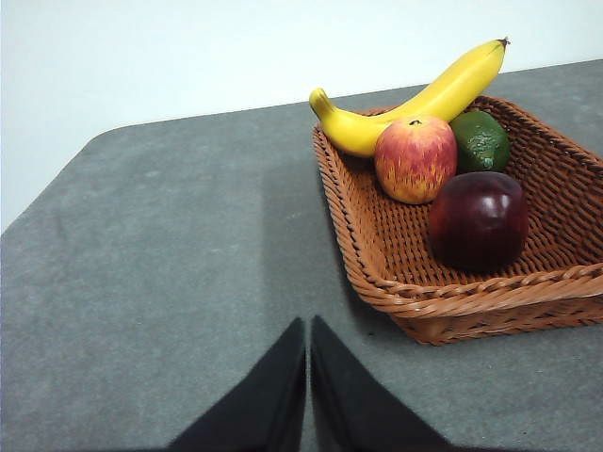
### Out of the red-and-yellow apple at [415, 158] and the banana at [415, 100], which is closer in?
The red-and-yellow apple.

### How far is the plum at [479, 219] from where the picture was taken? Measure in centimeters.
26.7cm.

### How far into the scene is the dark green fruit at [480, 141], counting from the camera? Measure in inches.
14.4in.

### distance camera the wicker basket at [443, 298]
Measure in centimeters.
20.8cm.

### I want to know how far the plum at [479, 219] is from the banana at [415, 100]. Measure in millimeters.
188mm.

